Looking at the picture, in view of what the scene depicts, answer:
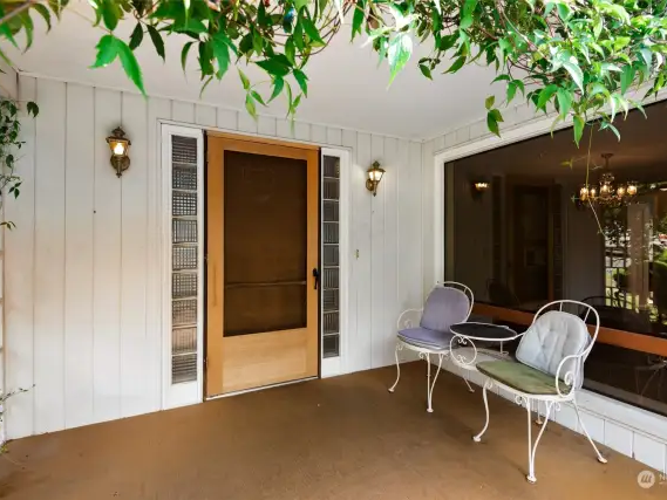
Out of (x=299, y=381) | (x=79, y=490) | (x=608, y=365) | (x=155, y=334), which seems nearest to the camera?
(x=79, y=490)

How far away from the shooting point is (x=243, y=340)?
3335 mm

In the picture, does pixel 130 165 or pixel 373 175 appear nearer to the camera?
pixel 130 165

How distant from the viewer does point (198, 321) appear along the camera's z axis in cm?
314

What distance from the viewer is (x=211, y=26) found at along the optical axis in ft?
2.76

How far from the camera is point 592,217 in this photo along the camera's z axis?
8.36 feet

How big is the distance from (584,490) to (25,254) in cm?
383

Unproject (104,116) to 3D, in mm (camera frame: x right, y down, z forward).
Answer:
(-1723, -1011, 2836)

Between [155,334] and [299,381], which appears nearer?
[155,334]

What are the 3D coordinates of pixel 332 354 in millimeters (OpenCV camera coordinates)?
(-5, 1072, 3738)

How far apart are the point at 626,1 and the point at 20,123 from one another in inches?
136

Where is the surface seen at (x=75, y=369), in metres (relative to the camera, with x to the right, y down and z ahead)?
(-1.89, 0.88, 2.76)

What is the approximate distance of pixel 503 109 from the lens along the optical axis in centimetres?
311

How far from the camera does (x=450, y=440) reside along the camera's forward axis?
2.50m

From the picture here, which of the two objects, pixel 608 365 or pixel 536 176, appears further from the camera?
pixel 536 176

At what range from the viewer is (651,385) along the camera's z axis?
2271 mm

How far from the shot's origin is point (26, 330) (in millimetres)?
2635

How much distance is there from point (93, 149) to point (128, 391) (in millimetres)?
1875

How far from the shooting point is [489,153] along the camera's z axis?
348 cm

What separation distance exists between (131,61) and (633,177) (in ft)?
9.37

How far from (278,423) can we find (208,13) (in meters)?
2.73

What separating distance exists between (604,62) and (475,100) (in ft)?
6.61

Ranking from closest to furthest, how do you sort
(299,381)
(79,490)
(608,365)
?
(79,490), (608,365), (299,381)
